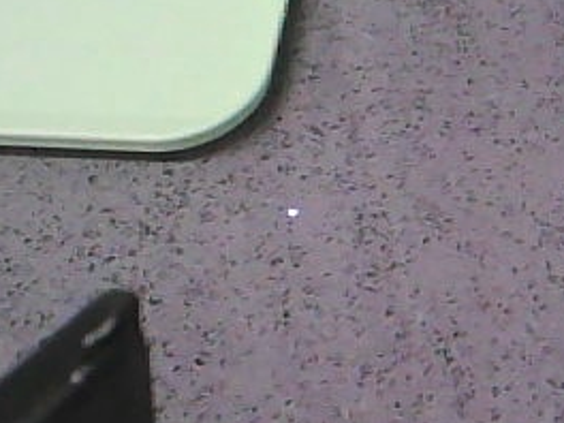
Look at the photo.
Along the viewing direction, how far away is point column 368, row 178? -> Roughly 341 mm.
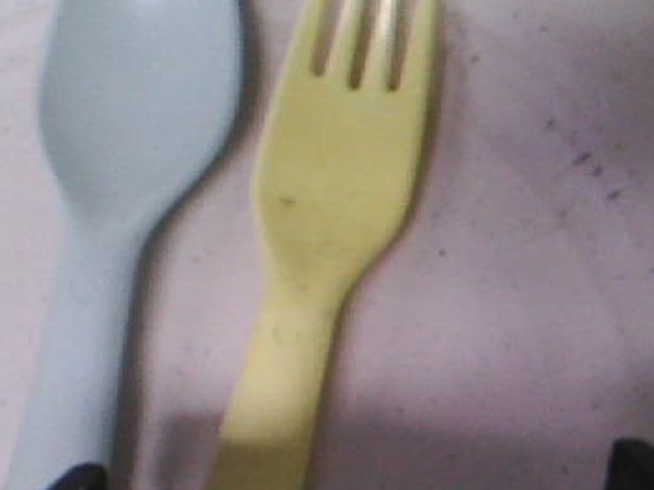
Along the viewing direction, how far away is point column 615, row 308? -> Roughly 143 mm.
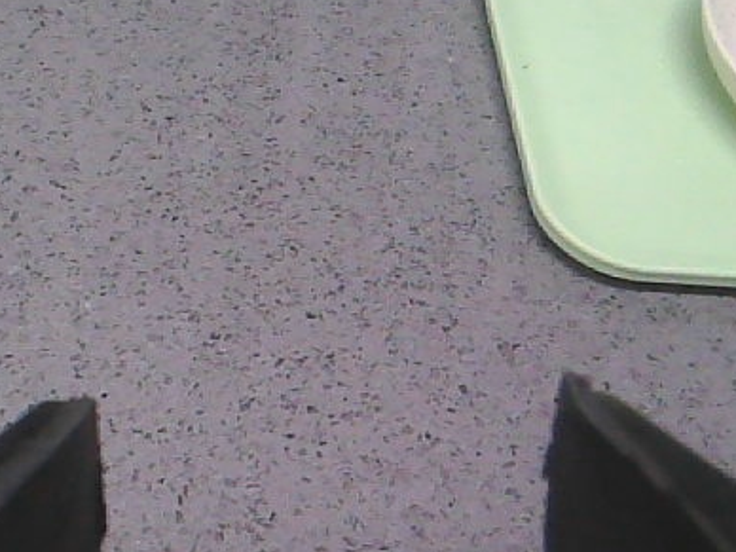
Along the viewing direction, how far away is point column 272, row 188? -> Roughly 331 mm.
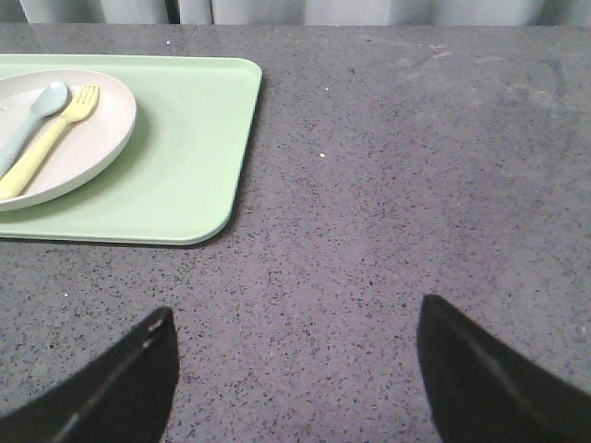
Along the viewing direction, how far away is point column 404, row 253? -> Roughly 338 mm.
